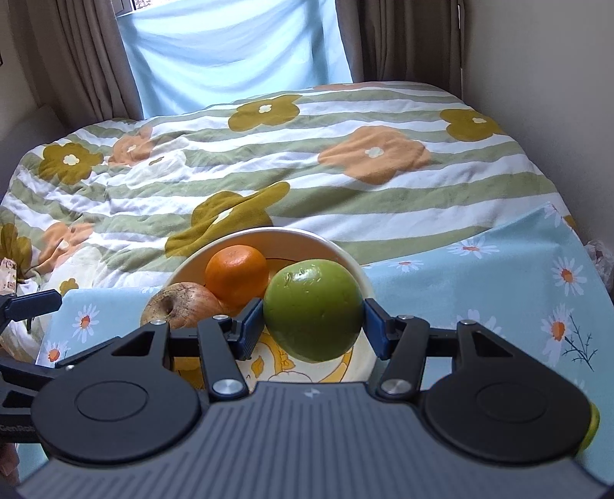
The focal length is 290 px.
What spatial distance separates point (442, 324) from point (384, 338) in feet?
0.530

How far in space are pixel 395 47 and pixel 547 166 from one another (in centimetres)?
84.1

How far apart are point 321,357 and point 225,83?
1492mm

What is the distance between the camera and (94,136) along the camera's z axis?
1.031m

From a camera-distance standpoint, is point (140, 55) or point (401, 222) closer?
point (401, 222)

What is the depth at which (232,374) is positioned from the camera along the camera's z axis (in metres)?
0.063

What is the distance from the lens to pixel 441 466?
0.033 metres

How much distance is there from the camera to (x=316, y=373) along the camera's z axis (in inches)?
8.15

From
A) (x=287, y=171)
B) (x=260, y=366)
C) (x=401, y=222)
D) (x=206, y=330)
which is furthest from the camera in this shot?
(x=287, y=171)

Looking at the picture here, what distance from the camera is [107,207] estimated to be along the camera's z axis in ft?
2.522

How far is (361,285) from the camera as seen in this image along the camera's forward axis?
0.204 metres

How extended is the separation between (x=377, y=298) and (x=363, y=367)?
85mm

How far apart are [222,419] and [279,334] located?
3.14 inches

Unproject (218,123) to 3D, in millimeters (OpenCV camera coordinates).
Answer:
(-335, -414, 948)

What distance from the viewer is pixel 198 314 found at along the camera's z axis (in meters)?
0.190

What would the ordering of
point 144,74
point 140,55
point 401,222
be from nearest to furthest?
point 401,222 < point 140,55 < point 144,74

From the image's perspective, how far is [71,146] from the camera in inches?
35.48

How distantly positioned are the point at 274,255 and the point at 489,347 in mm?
230

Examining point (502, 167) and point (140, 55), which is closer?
point (502, 167)

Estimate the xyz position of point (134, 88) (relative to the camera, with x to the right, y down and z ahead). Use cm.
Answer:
(-95.2, -80.4, 117.1)

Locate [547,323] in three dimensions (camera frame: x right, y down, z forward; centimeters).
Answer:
(23.1, 8.4, 19.7)

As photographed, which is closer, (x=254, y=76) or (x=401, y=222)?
(x=401, y=222)

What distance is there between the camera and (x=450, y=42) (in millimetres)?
956
